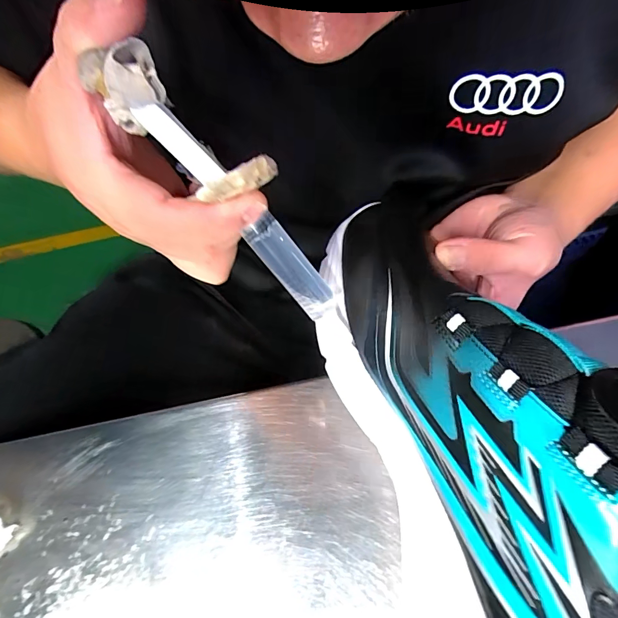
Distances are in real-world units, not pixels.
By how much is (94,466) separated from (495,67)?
339mm

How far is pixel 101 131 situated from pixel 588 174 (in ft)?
0.979

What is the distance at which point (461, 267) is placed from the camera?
0.232m

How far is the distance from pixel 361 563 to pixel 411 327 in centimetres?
14.7

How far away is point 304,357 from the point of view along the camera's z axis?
482 mm

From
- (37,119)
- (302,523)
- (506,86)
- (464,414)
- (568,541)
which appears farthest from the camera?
(302,523)

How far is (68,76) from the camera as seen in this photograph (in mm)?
155

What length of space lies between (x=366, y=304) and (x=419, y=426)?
2.47 inches

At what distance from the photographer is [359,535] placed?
0.786 feet

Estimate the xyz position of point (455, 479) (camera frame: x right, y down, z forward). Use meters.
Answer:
(0.060, 0.070, 0.164)

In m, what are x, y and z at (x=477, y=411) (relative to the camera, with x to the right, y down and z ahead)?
(0.066, 0.040, 0.157)

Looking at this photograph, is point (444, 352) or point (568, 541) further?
point (444, 352)

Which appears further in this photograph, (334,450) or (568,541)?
(334,450)

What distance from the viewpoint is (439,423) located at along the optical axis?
170 millimetres

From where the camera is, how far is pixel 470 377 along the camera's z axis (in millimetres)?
161

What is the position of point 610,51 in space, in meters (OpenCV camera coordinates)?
(0.156, -0.134, 0.208)

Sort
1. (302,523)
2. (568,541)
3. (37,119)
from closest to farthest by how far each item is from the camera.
(568,541) < (37,119) < (302,523)

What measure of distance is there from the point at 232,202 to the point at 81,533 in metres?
0.234

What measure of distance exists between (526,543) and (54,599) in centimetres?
25.9

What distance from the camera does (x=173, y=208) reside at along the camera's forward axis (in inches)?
6.12

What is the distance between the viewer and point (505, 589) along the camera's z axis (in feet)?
0.485

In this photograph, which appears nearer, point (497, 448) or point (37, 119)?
point (497, 448)

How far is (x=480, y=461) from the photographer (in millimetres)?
155
